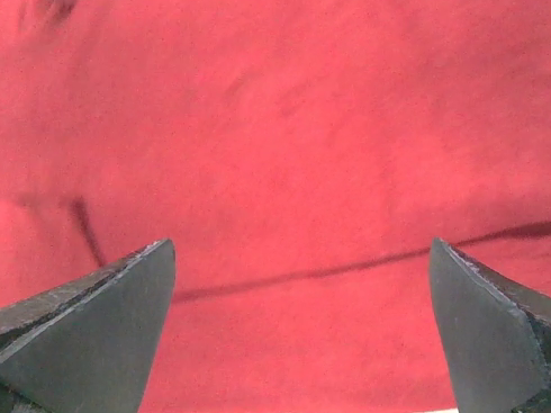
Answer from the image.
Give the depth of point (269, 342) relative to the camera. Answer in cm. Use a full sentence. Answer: In camera coordinates, point (269, 342) has a depth of 34.7 cm.
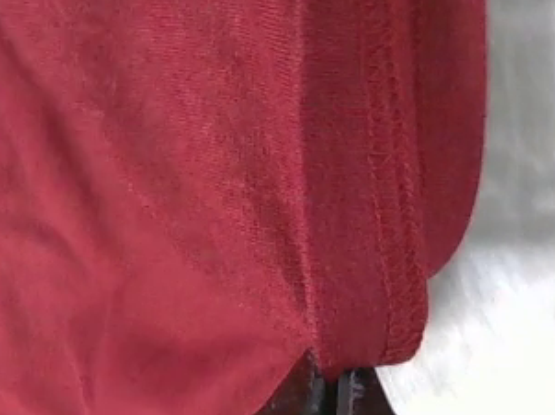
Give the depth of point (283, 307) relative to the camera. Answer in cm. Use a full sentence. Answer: In camera coordinates, point (283, 307) has a depth of 19.2 cm.
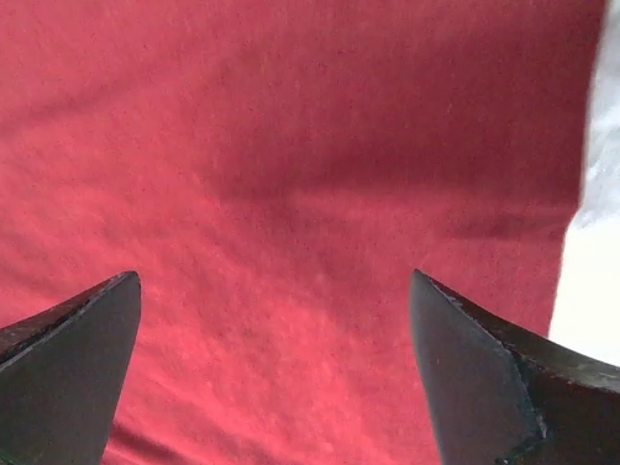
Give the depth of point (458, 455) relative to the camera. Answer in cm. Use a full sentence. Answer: In camera coordinates, point (458, 455) has a depth of 10.6 cm.
